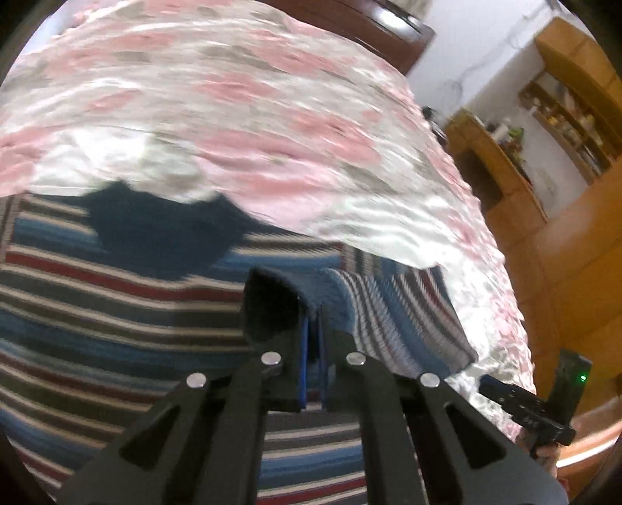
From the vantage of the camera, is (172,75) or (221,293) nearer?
(221,293)

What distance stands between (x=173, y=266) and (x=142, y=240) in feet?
0.141

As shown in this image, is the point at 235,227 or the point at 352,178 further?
the point at 352,178

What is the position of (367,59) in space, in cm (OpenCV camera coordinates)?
(26.4, -95.4, 85.0)

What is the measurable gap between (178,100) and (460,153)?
1.967 metres

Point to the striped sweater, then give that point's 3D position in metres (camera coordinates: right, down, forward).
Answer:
(117,311), at (-0.167, 0.048, 0.148)

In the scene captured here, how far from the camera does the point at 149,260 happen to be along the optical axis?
184 millimetres

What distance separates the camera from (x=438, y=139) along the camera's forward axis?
4.635ft

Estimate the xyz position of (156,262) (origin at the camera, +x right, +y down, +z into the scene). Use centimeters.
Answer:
(-14.5, 0.7, 18.7)

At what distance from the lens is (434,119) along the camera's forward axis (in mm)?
1518

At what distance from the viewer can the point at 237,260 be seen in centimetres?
22.9

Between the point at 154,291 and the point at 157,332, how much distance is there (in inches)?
1.47

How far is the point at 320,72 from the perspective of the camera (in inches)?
23.19

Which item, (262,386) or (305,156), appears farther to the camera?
(305,156)

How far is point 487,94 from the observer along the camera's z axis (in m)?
1.293

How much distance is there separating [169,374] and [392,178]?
18.65 inches

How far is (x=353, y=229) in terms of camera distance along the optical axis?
1.045 ft

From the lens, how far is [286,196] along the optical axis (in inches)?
11.74
